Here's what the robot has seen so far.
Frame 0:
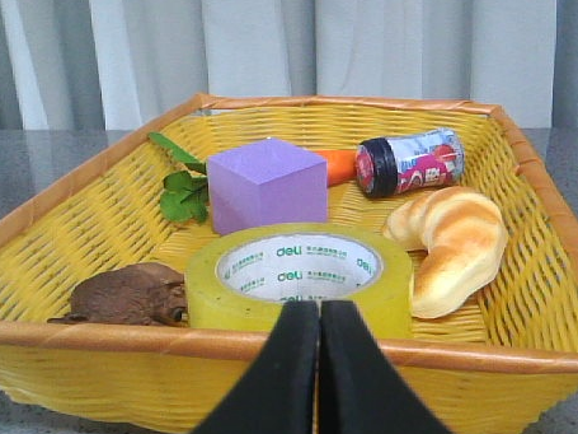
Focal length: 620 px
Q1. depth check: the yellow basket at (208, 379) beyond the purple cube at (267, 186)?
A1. No

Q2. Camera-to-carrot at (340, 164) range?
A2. 52.0 cm

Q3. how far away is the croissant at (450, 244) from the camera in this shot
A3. 33.8 cm

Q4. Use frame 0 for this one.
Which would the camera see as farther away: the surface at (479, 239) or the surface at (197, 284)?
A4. The surface at (479, 239)

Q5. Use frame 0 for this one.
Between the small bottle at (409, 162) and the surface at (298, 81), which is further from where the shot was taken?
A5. The surface at (298, 81)

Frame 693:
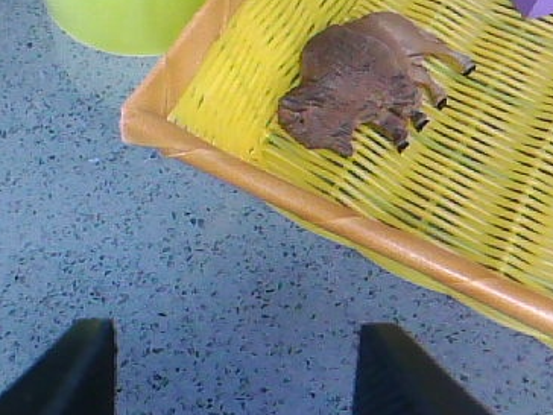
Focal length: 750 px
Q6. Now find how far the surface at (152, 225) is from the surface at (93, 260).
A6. 2.8 cm

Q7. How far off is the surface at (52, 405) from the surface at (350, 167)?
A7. 24.4 cm

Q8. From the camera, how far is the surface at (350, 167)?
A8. 31.8 cm

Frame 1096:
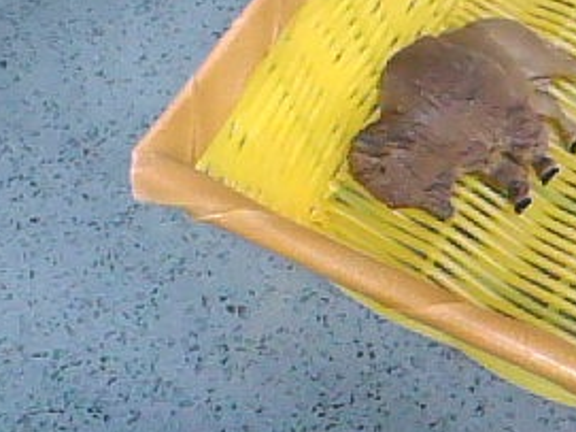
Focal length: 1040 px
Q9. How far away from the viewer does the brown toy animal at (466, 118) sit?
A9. 31.3 cm

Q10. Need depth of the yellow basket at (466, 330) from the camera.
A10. 24.0 cm

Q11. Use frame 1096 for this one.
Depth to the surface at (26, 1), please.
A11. 38.0 cm

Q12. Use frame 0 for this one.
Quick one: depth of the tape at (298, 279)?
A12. 34.7 cm

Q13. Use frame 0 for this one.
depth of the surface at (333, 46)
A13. 69.0 cm

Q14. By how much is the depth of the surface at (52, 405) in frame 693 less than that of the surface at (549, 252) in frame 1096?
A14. 23.4 cm

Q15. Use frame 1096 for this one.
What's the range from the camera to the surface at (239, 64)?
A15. 27.7 cm

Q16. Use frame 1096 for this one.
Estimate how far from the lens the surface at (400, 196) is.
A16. 31.1 cm

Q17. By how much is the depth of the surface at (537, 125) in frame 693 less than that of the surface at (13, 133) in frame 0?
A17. 38.8 cm

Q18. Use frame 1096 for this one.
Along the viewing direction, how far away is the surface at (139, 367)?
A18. 30.6 cm

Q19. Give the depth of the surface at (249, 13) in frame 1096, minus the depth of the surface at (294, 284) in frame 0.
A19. -6.8 cm

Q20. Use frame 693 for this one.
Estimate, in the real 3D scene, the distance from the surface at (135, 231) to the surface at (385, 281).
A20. 10.5 cm

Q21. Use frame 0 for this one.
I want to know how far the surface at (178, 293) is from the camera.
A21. 33.2 cm

